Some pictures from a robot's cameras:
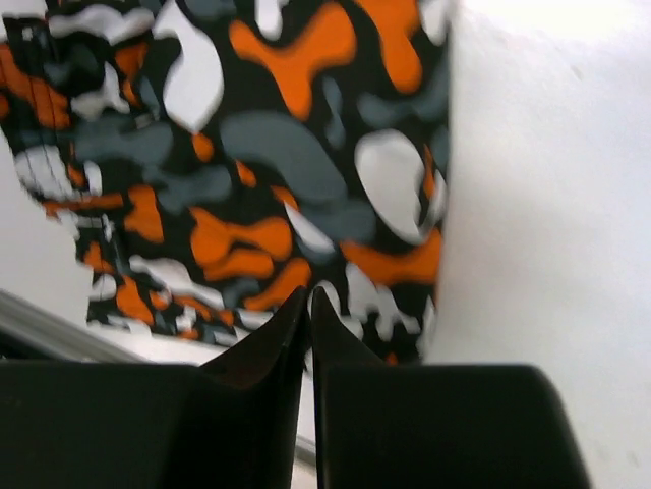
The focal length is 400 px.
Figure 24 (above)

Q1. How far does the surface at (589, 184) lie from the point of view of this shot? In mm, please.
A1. 190 mm.

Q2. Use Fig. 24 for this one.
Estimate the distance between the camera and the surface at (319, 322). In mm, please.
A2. 106 mm.

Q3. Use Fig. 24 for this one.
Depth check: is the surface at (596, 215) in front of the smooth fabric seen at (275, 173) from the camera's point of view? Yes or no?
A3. Yes.

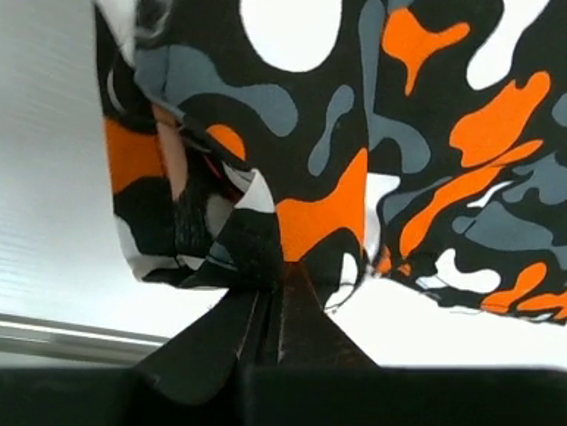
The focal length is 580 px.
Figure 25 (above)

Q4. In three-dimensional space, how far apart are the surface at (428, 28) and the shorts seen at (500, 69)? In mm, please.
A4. 36 mm.

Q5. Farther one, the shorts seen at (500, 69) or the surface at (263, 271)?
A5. The shorts seen at (500, 69).

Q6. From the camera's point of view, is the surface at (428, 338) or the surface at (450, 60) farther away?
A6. The surface at (428, 338).

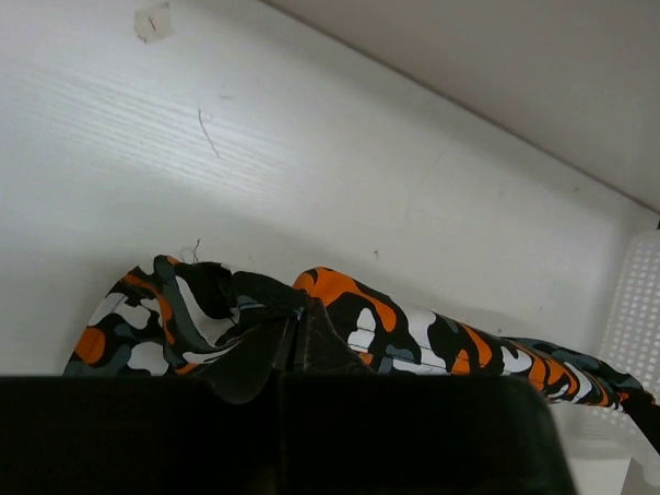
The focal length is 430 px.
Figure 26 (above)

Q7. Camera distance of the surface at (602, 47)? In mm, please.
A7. 286 mm.

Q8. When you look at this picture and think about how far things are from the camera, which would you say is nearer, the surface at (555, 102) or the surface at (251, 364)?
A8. The surface at (251, 364).

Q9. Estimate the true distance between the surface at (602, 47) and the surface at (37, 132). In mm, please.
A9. 374 mm.

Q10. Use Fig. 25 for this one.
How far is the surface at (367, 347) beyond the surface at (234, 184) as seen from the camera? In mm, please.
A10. 179 mm.

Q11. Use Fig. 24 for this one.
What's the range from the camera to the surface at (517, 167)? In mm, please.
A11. 196 mm.

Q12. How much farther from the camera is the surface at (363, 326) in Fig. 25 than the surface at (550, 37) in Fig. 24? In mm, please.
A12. 127 mm.

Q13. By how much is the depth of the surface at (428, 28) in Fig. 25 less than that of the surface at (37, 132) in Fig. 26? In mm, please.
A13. 90 mm.

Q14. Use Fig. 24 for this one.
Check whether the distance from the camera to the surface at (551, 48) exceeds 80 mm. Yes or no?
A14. Yes.

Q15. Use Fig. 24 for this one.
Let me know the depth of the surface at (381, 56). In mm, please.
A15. 193 mm.

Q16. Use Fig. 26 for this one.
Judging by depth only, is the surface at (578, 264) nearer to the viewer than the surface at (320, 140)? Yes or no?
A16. No.

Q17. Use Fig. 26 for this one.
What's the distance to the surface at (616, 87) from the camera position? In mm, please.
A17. 329 mm.

